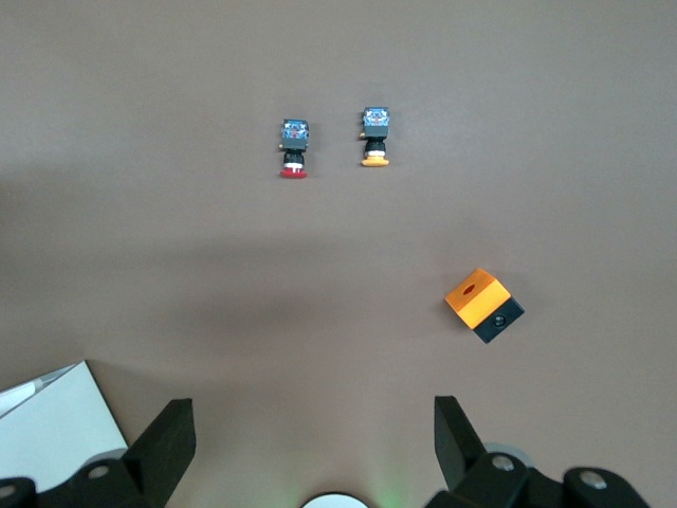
Depth estimate for the surface at (501, 203), please. Measure in cm. Leave out the unit. Answer: 60.9
what is distance between the surface at (83, 370) and the orange box at (485, 305)
Measure in cm. Leave out the unit. Answer: 62.5
Find a red-capped button. Give the pixel, then the depth in cm. Answer: (293, 147), 57.0 cm
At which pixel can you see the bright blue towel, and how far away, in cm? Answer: can't see any bright blue towel
Locate an orange-capped button with one point. Answer: (372, 134)
Under 100 cm from the camera, the surface at (341, 340)? Answer yes or no. Answer: yes
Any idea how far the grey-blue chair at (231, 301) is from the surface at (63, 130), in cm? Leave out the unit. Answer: not in this picture
